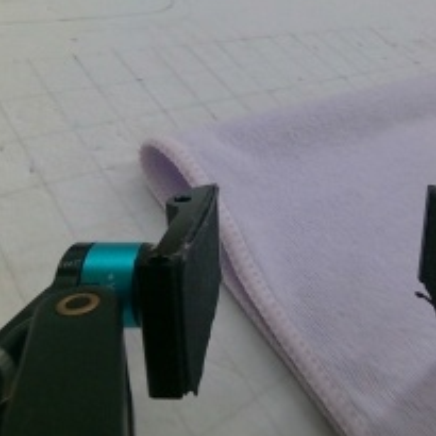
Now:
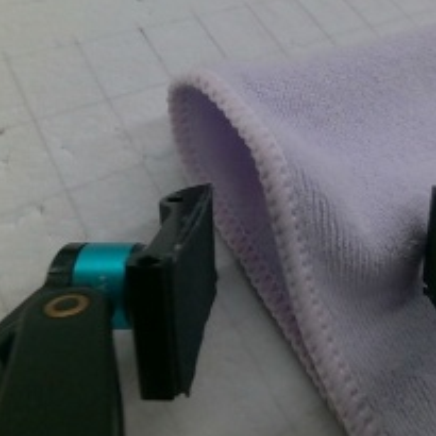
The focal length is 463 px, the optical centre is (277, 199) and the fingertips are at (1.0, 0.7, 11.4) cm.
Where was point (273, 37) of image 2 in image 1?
[170, 68]
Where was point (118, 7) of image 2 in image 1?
[58, 43]
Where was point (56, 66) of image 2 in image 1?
[14, 73]
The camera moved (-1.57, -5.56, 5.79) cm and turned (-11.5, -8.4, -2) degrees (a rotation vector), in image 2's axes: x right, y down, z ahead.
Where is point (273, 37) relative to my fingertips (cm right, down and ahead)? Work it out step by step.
Same point in image 1: (170, 68)
Lens distortion: small
Without the rotation = (170, 68) rotated by (11.5, 8.4, 2) degrees = (241, -38)
Parallax in y = -38 - 37 = -75 px
Pixels from centre = -38 - 199 = -237 px
Depth = (focal length * move down - pixels from centre * move ahead) / parallax = (463 * (-5.56) - (-237) * 5.79) / (-75) = (-2574.28 - (-1372.23)) / (-75) = -1202.05 / (-75) = 16.0 cm
Right of the camera = (x - centre x) * depth / focal length = (273 - 277) * 16.0 / 463 = -0.1 cm
Down from the camera = (y - centre y) * depth / focal length = (37 - 199) * 16.0 / 463 = -5.6 cm
Offset = (right, down, depth) - fingertips = (-0.1, -5.6, 16.0) - (1.0, 0.7, 11.4) = (-1.1, -6.3, 4.6) cm
Between the fingers? no
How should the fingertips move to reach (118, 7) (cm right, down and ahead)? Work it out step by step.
Same point in image 1: (58, 43)
Lens distortion: small
Without the rotation = (58, 43) rotated by (11.5, 8.4, 2) degrees = (128, -64)
Parallax in y = -64 - 7 = -71 px
Pixels from centre = -64 - 199 = -263 px
Depth = (focal length * move down - pixels from centre * move ahead) / parallax = (463 * (-5.56) - (-263) * 5.79) / (-71) = (-2574.28 - (-1522.77)) / (-71) = -1051.51 / (-71) = 14.8 cm
Right of the camera = (x - centre x) * depth / focal length = (118 - 277) * 14.8 / 463 = -5.1 cm
Down from the camera = (y - centre y) * depth / focal length = (7 - 199) * 14.8 / 463 = -6.1 cm
Offset = (right, down, depth) - fingertips = (-5.1, -6.1, 14.8) - (1.0, 0.7, 11.4) = (-6.1, -6.8, 3.4) cm
Between the fingers? no
